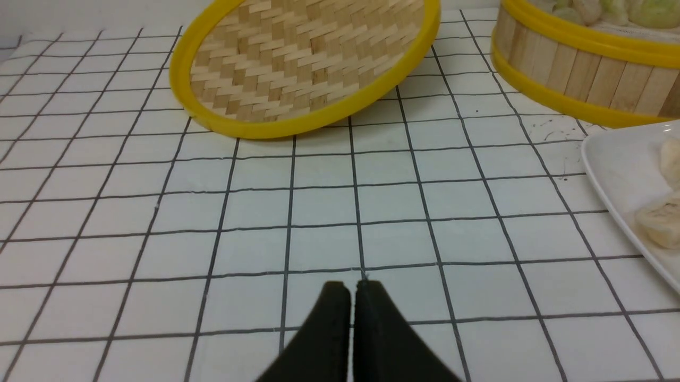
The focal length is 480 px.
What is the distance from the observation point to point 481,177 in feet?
1.119

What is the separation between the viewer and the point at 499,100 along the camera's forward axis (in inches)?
16.29

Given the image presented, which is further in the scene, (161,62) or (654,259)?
(161,62)

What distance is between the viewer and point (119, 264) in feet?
0.935

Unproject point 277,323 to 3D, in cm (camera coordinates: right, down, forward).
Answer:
(-3.4, 6.8, 25.6)

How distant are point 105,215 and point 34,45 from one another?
294mm

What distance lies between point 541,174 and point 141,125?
0.310 metres

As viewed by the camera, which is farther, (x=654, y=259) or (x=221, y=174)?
(x=221, y=174)

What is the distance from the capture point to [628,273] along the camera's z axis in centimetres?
27.7

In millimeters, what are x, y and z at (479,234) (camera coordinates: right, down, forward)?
(86, 24, 300)

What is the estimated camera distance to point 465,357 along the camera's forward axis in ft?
0.789

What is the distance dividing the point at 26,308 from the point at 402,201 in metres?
0.229

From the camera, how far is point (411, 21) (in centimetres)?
40.4

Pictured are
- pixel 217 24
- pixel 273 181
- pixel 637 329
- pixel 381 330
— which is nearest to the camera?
pixel 381 330

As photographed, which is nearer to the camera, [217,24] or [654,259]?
[654,259]

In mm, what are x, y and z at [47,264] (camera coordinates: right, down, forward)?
(-174, 40, 285)

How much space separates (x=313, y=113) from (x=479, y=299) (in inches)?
6.92

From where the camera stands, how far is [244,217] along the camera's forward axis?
0.313 meters

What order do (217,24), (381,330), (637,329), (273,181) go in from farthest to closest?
(217,24) > (273,181) > (637,329) > (381,330)

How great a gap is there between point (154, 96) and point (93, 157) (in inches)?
3.48

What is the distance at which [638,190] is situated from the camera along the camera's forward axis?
320 millimetres

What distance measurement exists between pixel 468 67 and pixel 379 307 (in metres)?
0.401

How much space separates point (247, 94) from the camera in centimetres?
40.5
